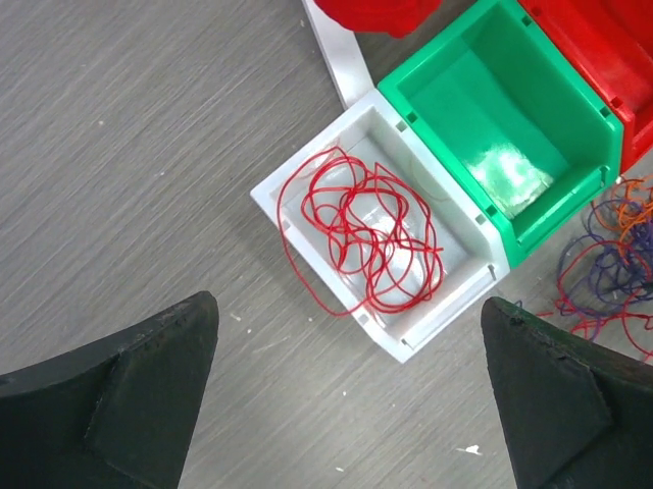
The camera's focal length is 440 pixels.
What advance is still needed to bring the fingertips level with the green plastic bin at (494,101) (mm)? approximately 273 mm
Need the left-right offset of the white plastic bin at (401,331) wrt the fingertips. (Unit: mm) right: 41 mm
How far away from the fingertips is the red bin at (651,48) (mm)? approximately 409 mm
